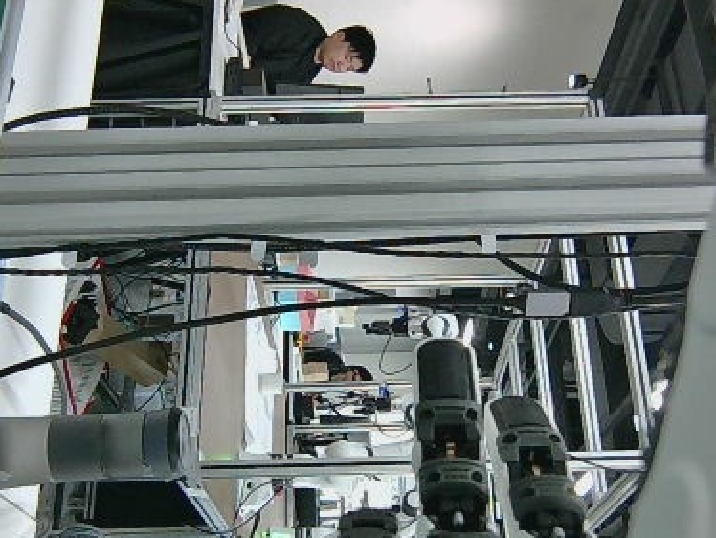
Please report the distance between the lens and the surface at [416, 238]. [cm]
Approx. 55.3 cm.
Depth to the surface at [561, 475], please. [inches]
Approx. 8.4 in.
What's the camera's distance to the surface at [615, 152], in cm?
Approx. 49.2 cm.
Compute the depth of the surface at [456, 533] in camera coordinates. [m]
Approx. 0.197 m.
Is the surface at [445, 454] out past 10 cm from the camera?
Yes.
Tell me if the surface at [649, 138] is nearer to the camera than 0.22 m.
No.
